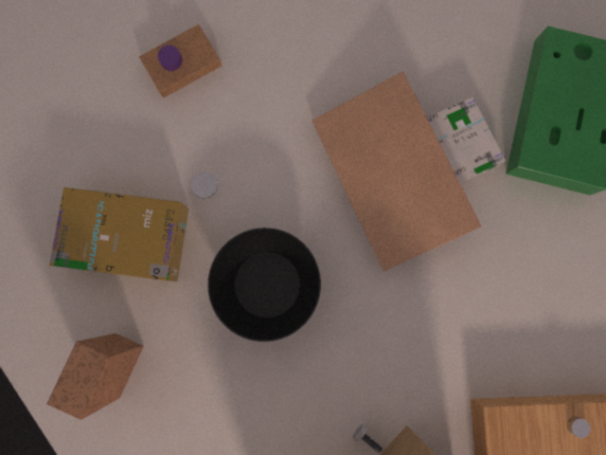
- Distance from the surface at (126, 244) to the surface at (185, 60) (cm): 17.4
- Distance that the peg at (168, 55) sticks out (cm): 1.0
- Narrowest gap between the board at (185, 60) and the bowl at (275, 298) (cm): 15.4
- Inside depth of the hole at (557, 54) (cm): 0.8
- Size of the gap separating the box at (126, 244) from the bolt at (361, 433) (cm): 20.0
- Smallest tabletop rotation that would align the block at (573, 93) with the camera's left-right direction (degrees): 75
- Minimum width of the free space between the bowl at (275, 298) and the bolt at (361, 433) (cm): 10.2
